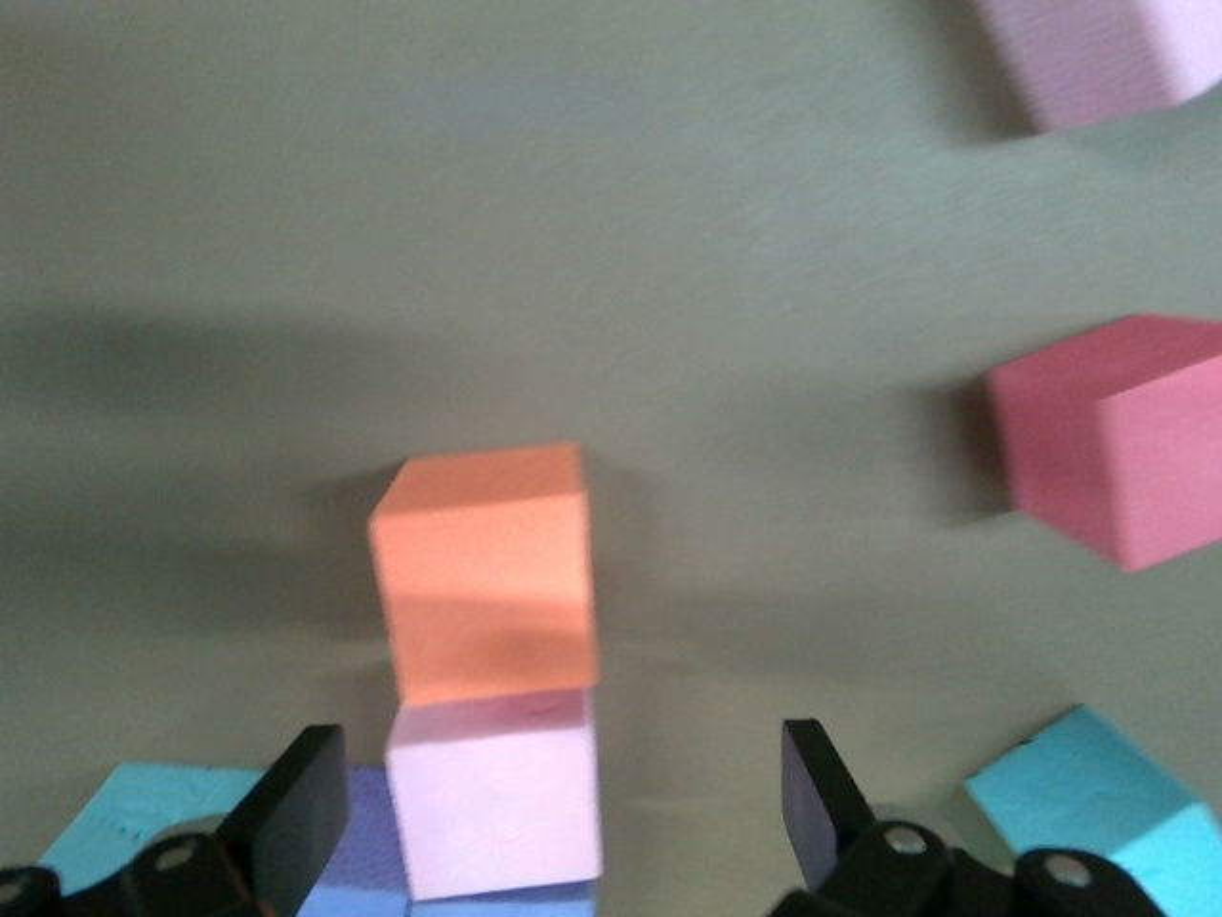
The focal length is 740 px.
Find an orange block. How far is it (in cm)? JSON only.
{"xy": [478, 533], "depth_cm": 20.6}
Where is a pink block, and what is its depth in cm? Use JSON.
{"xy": [1110, 415], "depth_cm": 21.6}
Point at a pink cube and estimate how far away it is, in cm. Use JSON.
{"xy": [1089, 62], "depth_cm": 21.3}
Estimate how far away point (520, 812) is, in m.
0.224
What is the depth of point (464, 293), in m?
0.247
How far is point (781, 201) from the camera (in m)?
0.247
